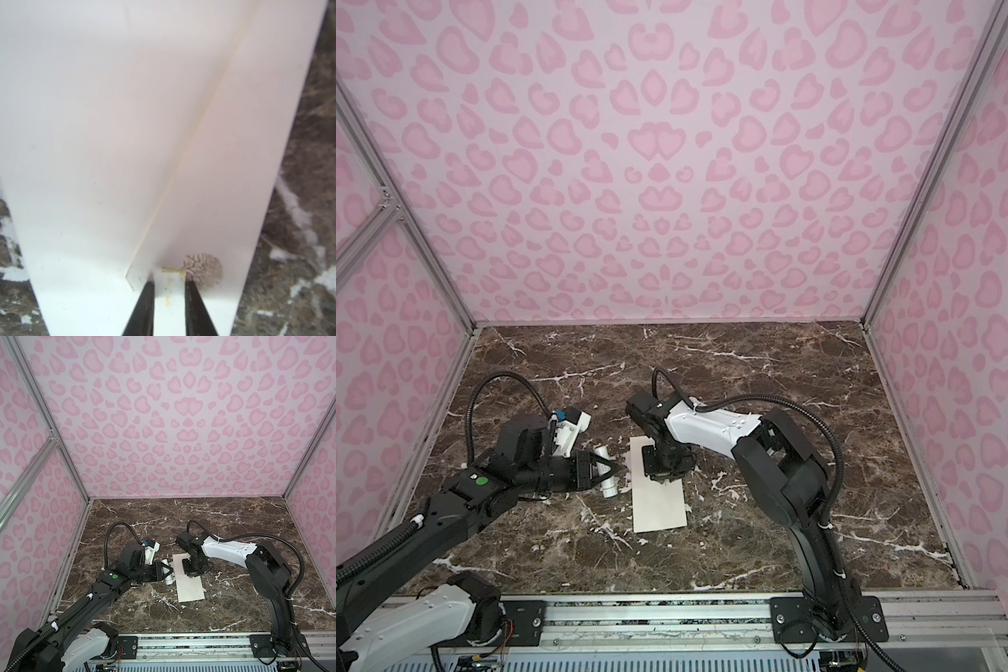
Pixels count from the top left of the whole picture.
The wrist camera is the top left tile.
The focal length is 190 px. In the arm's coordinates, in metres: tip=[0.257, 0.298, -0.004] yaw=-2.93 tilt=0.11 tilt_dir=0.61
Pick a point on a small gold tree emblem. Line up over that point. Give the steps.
Small gold tree emblem: at (204, 269)
Spot straight below the gripper: (166, 277)
Gap right in the picture ≈ 0.018 m
Gap up in the picture ≈ 0.008 m
Picture right, in the arm's axes = (cos(yaw), sin(yaw)) = (cos(-2.93), sin(-2.93)) = (-0.978, -0.210)
Picture up, in the arm's axes = (-sin(yaw), cos(yaw)) = (0.210, -0.978)
Move = gap right * picture right + gap up * picture up = 0.018 * (-0.978, -0.210) + 0.008 * (0.210, -0.978) = (-0.016, -0.012) m
New position = tip + move = (0.257, 0.298) + (-0.016, -0.012) = (0.241, 0.286) m
Distance to move = sqrt((-0.016)^2 + (-0.012)^2) = 0.02000 m
Lined up to begin with (within 0.02 m)? 0.02000 >= 0.02, so no
